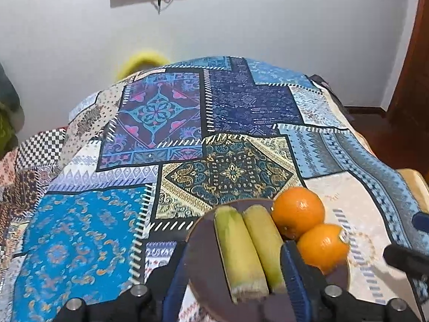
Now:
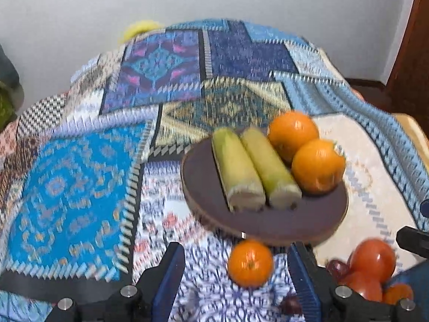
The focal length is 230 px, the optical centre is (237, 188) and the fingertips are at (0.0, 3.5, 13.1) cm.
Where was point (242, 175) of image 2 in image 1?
[246, 271]
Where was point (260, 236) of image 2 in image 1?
out of view
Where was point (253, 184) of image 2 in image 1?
[257, 282]
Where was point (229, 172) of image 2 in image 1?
[233, 267]
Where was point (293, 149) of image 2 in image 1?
[298, 232]
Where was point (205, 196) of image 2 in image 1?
[209, 287]
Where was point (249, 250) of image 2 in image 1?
out of view
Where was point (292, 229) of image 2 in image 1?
[292, 316]
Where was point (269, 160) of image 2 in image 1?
[273, 247]
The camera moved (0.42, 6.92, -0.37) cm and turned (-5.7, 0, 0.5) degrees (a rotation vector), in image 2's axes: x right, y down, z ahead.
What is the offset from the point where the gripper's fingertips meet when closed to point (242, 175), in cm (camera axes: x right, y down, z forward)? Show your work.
In image 1: (246, 271)
Lens distortion: small
Without the rotation = (246, 271) rotated by (5.7, 0, -0.5) degrees = (246, 246)
Disparity in y = 246 - 175 = 71 px
Pixels from centre = 246 - 188 = 58 px
Depth = (focal length * move down - pixels from centre * move ahead) / disparity = (230 * 6.92 - 58 * (-0.37)) / 71 = (1591.6 - (-21.46)) / 71 = 1613.06 / 71 = 22.7 cm
Right of the camera = (x - centre x) * depth / focal length = (242 - 237) * 22.7 / 230 = 0.5 cm
Down from the camera = (y - centre y) * depth / focal length = (175 - 188) * 22.7 / 230 = -1.3 cm
Offset = (right, down, depth) - fingertips = (0.5, -1.3, 22.7) - (0.0, 3.5, 13.1) = (0.5, -4.8, 9.6) cm
Is that point where the fingertips would close? no
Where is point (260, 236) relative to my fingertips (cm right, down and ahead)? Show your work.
In image 1: out of view, so can't triangulate
Depth: about 19.4 cm
Right of the camera = (x - centre x) * depth / focal length = (260 - 237) * 19.4 / 230 = 1.9 cm
Down from the camera = (y - centre y) * depth / focal length = (236 - 188) * 19.4 / 230 = 4.0 cm
Offset = (right, down, depth) - fingertips = (1.9, 4.0, 19.4) - (0.0, 3.5, 13.1) = (1.9, 0.5, 6.3) cm
Is that point where the fingertips would close? no
